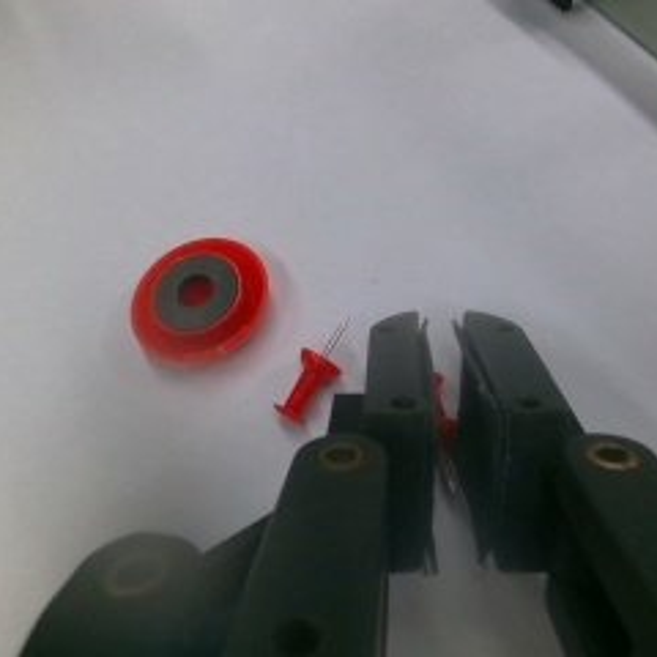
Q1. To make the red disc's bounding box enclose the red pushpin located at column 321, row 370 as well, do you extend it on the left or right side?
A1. right

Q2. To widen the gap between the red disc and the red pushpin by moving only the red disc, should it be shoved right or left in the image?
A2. left

